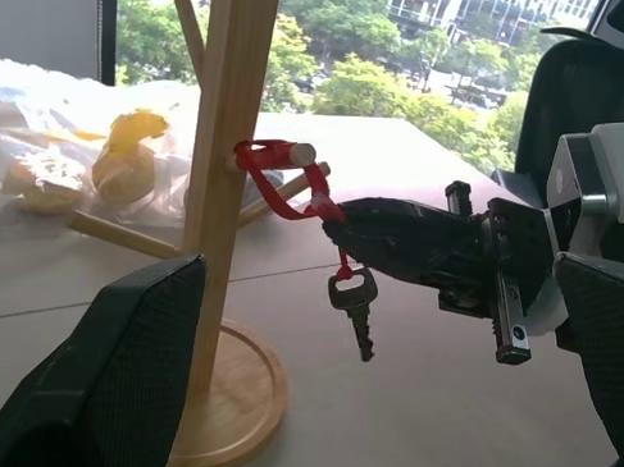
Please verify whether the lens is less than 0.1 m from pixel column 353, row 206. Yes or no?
no
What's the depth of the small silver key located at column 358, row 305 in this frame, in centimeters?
27 cm
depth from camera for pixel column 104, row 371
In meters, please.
0.06 m
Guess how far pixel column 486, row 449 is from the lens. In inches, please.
13 in
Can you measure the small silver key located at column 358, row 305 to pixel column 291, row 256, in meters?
0.23 m
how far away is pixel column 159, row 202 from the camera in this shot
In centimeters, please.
49 cm
